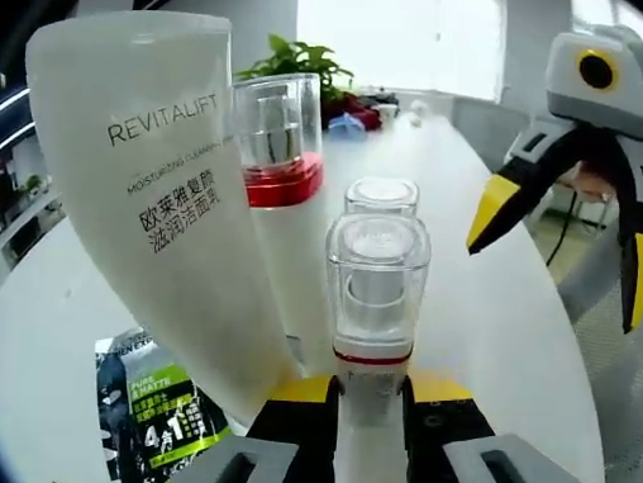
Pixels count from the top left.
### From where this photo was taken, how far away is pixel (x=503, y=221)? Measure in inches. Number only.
4.0

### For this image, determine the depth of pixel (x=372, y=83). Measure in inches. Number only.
73.9

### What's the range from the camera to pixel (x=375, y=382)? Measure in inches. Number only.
3.4

